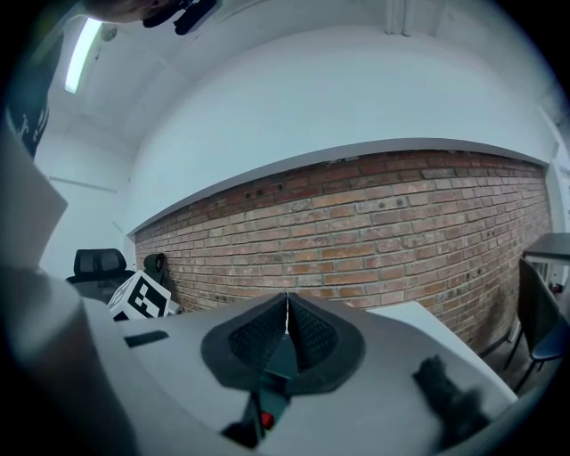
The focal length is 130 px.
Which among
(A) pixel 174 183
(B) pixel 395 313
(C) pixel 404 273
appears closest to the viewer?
(B) pixel 395 313

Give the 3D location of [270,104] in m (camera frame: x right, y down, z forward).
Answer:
(-0.088, -0.651, 0.567)

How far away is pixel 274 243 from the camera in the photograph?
656 millimetres

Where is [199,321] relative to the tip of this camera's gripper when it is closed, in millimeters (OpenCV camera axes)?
(-36, -7, -55)

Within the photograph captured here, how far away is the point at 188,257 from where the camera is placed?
0.884 m

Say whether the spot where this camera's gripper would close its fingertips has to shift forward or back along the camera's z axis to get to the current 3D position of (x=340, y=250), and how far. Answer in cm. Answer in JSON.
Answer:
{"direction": "forward", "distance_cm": 44.9}

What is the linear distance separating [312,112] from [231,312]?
71.9 centimetres

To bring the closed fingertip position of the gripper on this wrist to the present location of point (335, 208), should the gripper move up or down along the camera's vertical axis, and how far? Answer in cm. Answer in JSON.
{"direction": "up", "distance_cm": 13.4}

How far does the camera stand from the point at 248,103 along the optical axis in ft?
2.033

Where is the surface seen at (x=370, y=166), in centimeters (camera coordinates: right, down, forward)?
(38.6, -28.1, 53.0)

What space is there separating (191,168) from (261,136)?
52.6cm

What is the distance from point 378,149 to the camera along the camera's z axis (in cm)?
45.6

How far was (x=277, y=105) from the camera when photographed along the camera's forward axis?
0.552 metres

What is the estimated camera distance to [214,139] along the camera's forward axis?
2.212 feet

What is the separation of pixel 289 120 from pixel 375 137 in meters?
0.374

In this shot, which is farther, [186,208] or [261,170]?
[186,208]

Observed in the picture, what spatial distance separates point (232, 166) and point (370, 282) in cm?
83.0

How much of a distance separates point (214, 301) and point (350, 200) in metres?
1.005

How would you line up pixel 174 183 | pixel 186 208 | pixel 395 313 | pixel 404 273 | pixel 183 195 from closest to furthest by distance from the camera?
pixel 395 313, pixel 404 273, pixel 183 195, pixel 174 183, pixel 186 208

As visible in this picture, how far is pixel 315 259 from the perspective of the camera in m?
0.587

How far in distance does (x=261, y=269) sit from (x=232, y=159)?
57.8 cm

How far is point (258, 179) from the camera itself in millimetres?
711

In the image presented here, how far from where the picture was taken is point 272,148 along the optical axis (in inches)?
21.23

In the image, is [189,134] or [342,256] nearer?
[342,256]

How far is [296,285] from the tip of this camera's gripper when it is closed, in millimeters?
551

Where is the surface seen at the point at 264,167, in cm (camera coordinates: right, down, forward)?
(-10.1, -26.2, 56.2)
